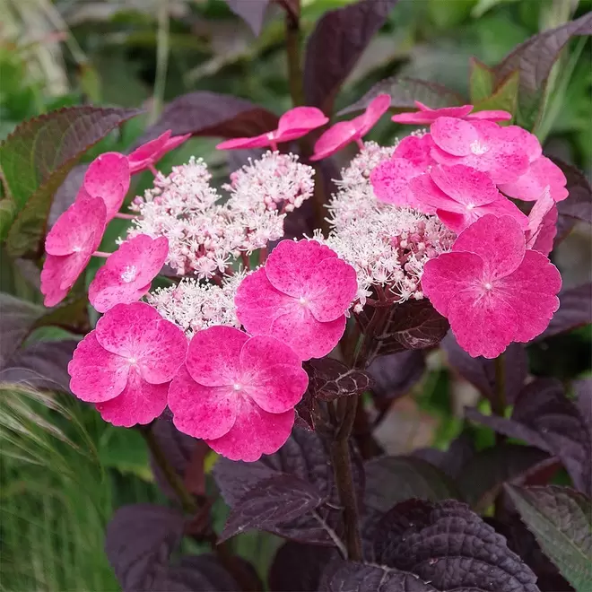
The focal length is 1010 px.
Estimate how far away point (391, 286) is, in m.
0.294
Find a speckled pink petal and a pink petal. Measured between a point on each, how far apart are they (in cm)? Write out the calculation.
Speckled pink petal: pixel (254, 433), depth ≈ 28.3 cm
Pink petal: pixel (532, 294), depth ≈ 28.6 cm
Gap in the image plane ≈ 8.7 cm
Depth gap = 28.6 − 28.3 = 0.3 cm
Straight-line distance = √(gap in the image plane² + depth gap²) = √(8.7² + 0.3²) = 8.7 cm
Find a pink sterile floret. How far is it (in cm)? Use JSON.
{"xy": [493, 286], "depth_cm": 28.6}
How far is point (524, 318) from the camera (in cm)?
28.7
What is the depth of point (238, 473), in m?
0.375
